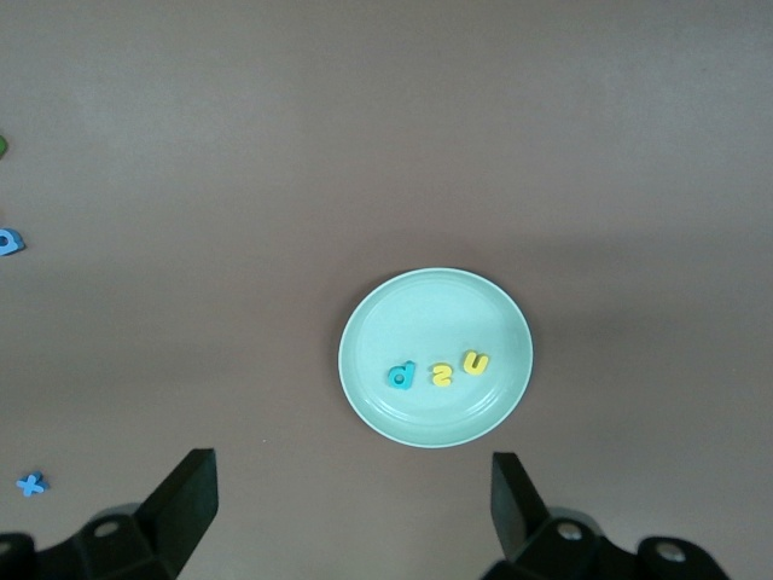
Query: how far do the fingers have to go forward to get to the blue plate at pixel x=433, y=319
Use millimetres.
Result: 323mm
Query: is the blue plate more right than the gripper fingers
Result: yep
